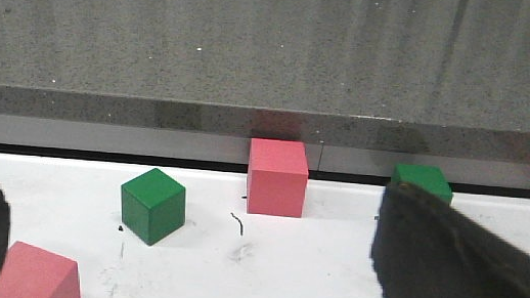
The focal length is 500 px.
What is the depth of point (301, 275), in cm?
48.1
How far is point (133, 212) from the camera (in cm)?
50.4
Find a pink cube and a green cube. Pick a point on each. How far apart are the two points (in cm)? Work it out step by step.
Pink cube: pixel (278, 174), depth ≈ 52.4 cm
Green cube: pixel (153, 197), depth ≈ 49.5 cm
Gap across the image ≈ 12.9 cm
Depth gap = 52.4 - 49.5 = 2.9 cm
Distance = sqrt(gap across the image^2 + depth gap^2) = sqrt(12.9^2 + 2.9^2) = 13.2 cm
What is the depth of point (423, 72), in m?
0.680
